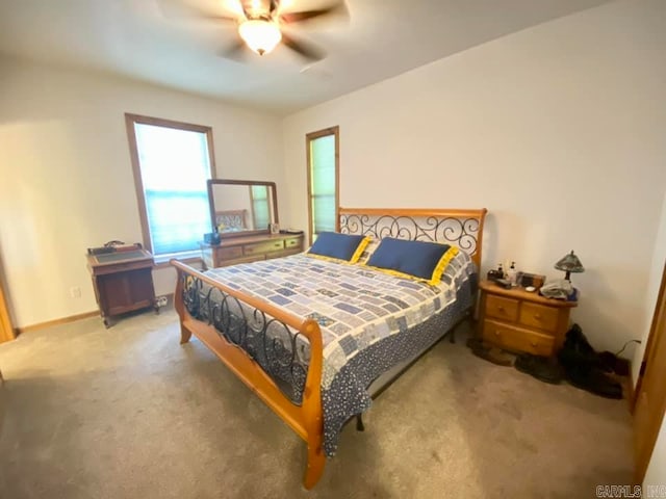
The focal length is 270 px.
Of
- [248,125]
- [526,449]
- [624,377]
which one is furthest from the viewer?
[248,125]

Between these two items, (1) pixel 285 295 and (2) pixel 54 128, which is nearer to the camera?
(1) pixel 285 295

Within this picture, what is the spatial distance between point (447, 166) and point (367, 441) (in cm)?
258

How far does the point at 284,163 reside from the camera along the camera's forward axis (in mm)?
4789

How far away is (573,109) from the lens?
216cm

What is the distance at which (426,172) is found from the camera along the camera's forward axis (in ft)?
10.0

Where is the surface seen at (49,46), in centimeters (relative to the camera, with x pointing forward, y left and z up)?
(242, 252, 181)

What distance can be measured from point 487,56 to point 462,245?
5.84 feet

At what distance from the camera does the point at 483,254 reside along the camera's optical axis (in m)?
2.76

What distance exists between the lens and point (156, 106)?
3.44m

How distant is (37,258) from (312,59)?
358cm

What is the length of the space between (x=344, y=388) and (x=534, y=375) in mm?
1714

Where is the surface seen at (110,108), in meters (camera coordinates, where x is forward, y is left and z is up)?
(3.15, 2.57, 1.63)

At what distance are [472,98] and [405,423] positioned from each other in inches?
113

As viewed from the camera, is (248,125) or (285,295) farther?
(248,125)

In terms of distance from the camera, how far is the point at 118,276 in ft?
10.1

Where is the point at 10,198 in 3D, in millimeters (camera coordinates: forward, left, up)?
(2758, 3264, 522)

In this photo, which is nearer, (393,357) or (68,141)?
(393,357)

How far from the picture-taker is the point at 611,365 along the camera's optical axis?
7.06 ft

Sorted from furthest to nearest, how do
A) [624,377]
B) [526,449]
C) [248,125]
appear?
[248,125]
[624,377]
[526,449]

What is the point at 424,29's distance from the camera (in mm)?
2260

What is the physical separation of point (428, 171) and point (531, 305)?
5.43ft

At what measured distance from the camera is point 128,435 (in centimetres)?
167
